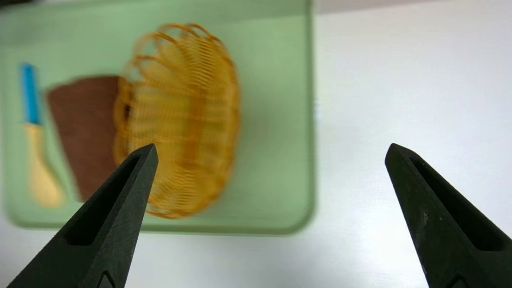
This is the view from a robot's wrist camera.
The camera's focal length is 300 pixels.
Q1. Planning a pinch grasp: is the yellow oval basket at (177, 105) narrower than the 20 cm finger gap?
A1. Yep.

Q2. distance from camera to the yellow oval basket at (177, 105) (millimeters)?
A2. ~309 mm.

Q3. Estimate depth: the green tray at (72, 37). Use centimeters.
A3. ~35.8 cm.

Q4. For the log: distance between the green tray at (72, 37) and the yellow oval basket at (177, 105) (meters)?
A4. ~0.173 m.

